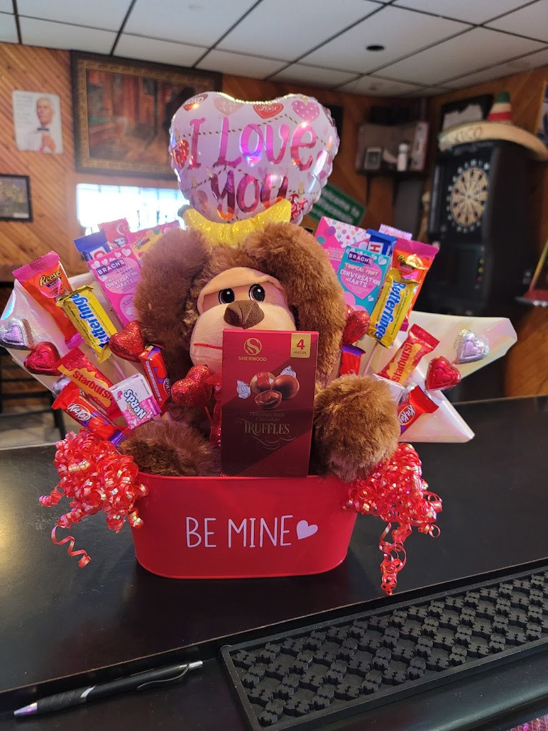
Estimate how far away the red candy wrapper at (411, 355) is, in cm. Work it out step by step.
Endpoints: (427, 332), (391, 381)
True size ≈ 7.6 cm
Apparent size = √((427 − 391)² + (381 − 332)²) = 61 px
Focal length ≈ 520 px
Depth = focal length × true size ÷ apparent size = 520 × 7.6 ÷ 61 = 64.8 cm
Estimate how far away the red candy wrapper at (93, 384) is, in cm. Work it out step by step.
Endpoints: (62, 357), (120, 415)
True size ≈ 9.2 cm
Apparent size = √((120 − 62)² + (415 − 357)²) = 82 px
Depth = focal length × true size ÷ apparent size = 520 × 9.2 ÷ 82 = 58.3 cm
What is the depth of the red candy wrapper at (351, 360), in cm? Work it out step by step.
Endpoints: (351, 345), (351, 375)
True size ≈ 3.6 cm
Apparent size = 375 − 345 = 30 px
Depth = focal length × true size ÷ apparent size = 520 × 3.6 ÷ 30 = 62.4 cm
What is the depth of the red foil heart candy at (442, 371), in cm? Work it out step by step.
Endpoints: (425, 378), (461, 378)
True size ≈ 4.2 cm
Apparent size = 461 − 425 = 36 px
Depth = focal length × true size ÷ apparent size = 520 × 4.2 ÷ 36 = 60.7 cm
